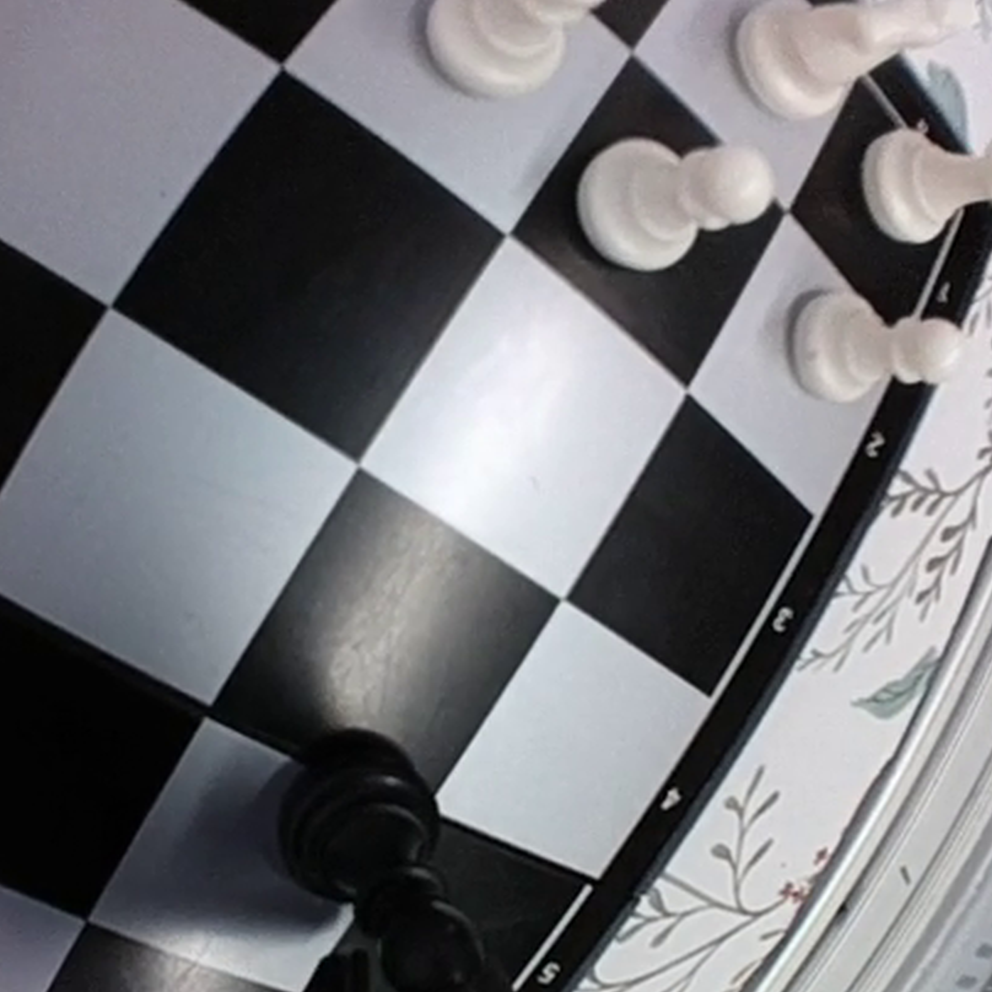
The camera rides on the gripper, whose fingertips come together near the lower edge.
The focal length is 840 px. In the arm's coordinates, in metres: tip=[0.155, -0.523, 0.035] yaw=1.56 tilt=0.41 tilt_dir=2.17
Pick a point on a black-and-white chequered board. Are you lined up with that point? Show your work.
Black-and-white chequered board: pixel (151, 396)
Spot straight below the gripper: (379, 928)
Error right in the picture ≈ -0.024 m
Error up in the picture ≈ 0.070 m
Picture right, in the arm's axes = (cos(yaw), sin(yaw)) = (cos(1.56), sin(1.56)) = (0.011, 1.000)
Picture up, in the arm's axes = (-sin(yaw), cos(yaw)) = (-1.000, 0.011)
Move = error right * picture right + error up * picture up = -0.024 * (0.011, 1.000) + 0.070 * (-1.000, 0.011) = (-0.070, -0.023) m
Goal = tip + move = (0.155, -0.523) + (-0.070, -0.023) = (0.085, -0.546) m
Length of the move = sqrt((-0.070)^2 + (-0.023)^2) = 0.074 m
Lined up (within 0.02 m)? 0.074 >= 0.02, so no
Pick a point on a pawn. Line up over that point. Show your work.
Pawn: pixel (647, 200)
Spot straight below the gripper: (379, 928)
Error right in the picture ≈ 0.030 m
Error up in the picture ≈ 0.092 m
Picture right, in the arm's axes = (cos(yaw), sin(yaw)) = (cos(1.56), sin(1.56)) = (0.011, 1.000)
Picture up, in the arm's axes = (-sin(yaw), cos(yaw)) = (-1.000, 0.011)
Move = error right * picture right + error up * picture up = 0.030 * (0.011, 1.000) + 0.092 * (-1.000, 0.011) = (-0.092, 0.031) m
Goal = tip + move = (0.155, -0.523) + (-0.092, 0.031) = (0.063, -0.492) m
Length of the move = sqrt((-0.092)^2 + 0.031^2) = 0.097 m
Lined up to begin with (within 0.02 m)? 0.097 >= 0.02, so no
